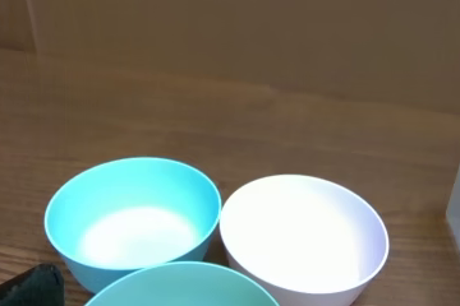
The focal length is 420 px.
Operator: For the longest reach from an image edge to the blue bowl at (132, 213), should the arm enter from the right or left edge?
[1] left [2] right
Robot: [2] right
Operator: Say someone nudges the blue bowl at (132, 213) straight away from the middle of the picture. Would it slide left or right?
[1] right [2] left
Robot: [2] left
